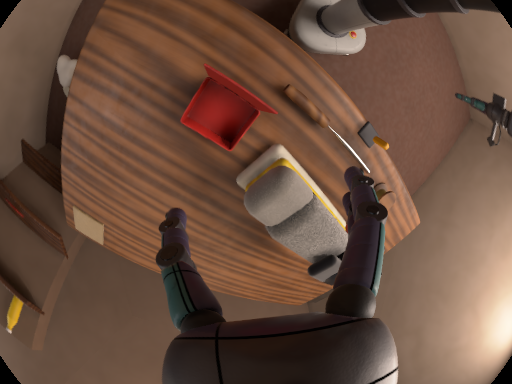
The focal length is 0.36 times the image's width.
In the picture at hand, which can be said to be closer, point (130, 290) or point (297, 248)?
point (297, 248)

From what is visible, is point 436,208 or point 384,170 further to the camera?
point 436,208

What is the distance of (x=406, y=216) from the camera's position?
67.9cm

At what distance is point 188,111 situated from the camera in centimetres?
35.2

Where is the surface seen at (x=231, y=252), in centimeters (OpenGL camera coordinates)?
(-9.5, -23.4, -67.7)

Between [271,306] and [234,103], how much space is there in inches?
84.02

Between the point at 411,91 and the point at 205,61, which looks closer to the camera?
the point at 205,61

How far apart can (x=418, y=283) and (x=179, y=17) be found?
240.9 centimetres

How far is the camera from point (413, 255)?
1.362 meters

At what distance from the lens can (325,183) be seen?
0.519m

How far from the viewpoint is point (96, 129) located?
1.136 ft

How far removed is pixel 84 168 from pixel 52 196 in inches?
40.29

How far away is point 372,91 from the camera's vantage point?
0.992 m

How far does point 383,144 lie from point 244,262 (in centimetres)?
65.7

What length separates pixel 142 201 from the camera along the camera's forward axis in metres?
0.502

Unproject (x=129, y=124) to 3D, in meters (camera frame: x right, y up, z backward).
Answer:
(-0.317, 0.169, -0.360)

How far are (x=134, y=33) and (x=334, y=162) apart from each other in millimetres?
612

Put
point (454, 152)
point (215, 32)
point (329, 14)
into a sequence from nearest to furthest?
1. point (215, 32)
2. point (329, 14)
3. point (454, 152)

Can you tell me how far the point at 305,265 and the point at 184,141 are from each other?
0.729 m

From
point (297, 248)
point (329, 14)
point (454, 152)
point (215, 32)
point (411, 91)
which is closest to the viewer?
point (215, 32)

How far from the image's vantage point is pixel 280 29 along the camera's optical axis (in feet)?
2.495

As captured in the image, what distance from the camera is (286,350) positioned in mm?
22

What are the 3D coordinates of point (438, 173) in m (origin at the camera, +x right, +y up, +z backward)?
(2.179, 0.221, -1.399)
